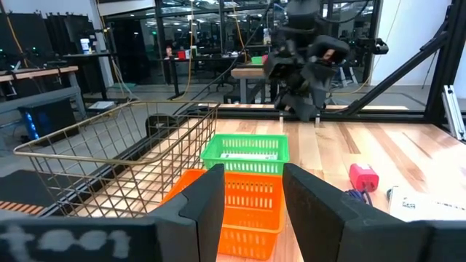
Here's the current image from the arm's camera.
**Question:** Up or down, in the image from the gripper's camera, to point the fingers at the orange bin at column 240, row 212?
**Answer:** Down, in the image.

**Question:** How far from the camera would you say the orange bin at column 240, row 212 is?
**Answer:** Looks like 14 inches.

